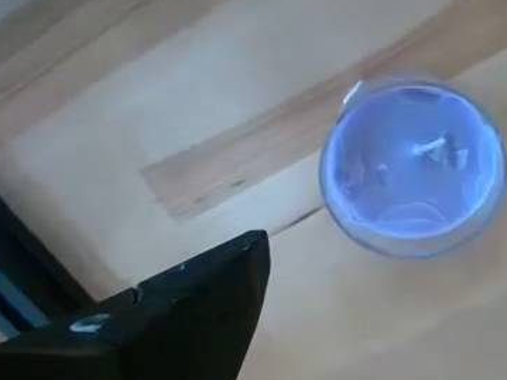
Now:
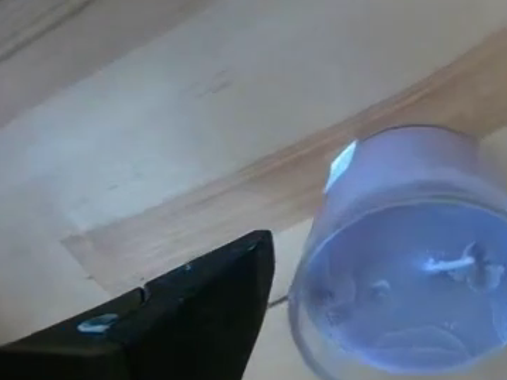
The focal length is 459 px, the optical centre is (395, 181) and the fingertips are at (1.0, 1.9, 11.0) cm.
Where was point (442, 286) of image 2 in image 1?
[425, 168]
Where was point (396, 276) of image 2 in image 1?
[392, 160]
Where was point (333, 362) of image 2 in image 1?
[354, 228]
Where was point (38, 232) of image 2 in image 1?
[122, 163]
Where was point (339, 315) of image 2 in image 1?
[353, 194]
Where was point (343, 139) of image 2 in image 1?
[352, 80]
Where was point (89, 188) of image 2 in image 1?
[164, 126]
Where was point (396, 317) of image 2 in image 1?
[393, 194]
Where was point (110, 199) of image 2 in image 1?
[180, 134]
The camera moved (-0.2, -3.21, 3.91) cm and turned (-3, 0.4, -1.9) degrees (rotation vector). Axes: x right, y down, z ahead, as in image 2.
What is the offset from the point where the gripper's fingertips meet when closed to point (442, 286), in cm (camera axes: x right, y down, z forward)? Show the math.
Same point in image 1: (425, 168)
Lens distortion: small
With the camera's turn undone = (425, 168) rotated by (3, -0.4, 1.9) degrees = (423, 145)
Disparity in y = 145 − 286 = -141 px
Pixels from centre = 145 − 181 = -36 px
Depth = (focal length × move down − pixels from centre × move ahead) / disparity = (459 × (-3.21) − (-36) × 3.91) / (-141) = (-1473.39 − (-140.76)) / (-141) = -1332.63 / (-141) = 9.5 cm
Right of the camera = (x − centre x) × depth / focal length = (442 − 395) × 9.5 / 459 = 1.0 cm
Down from the camera = (y − centre y) × depth / focal length = (286 − 181) × 9.5 / 459 = 2.2 cm
From the fingertips = (right, down, depth) − fingertips = (1.0, 2.2, 9.5) − (1.0, 1.9, 11.0) = (0.0, 0.3, -1.5) cm
Between the fingers? yes
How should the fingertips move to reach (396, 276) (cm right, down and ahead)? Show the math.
Same point in image 1: (392, 160)
Lens distortion: small
With the camera's turn undone = (392, 160) rotated by (3, -0.4, 1.9) degrees = (390, 136)
Disparity in y = 136 − 276 = -140 px
Pixels from centre = 136 − 181 = -45 px
Depth = (focal length × move down − pixels from centre × move ahead) / disparity = (459 × (-3.21) − (-45) × 3.91) / (-140) = (-1473.39 − (-175.95)) / (-140) = -1297.44 / (-140) = 9.3 cm
Right of the camera = (x − centre x) × depth / focal length = (396 − 395) × 9.3 / 459 = 0.0 cm
Down from the camera = (y − centre y) × depth / focal length = (276 − 181) × 9.3 / 459 = 1.9 cm
From the fingertips = (right, down, depth) − fingertips = (0.0, 1.9, 9.3) − (1.0, 1.9, 11.0) = (-1.0, 0.0, -1.7) cm
Between the fingers? yes
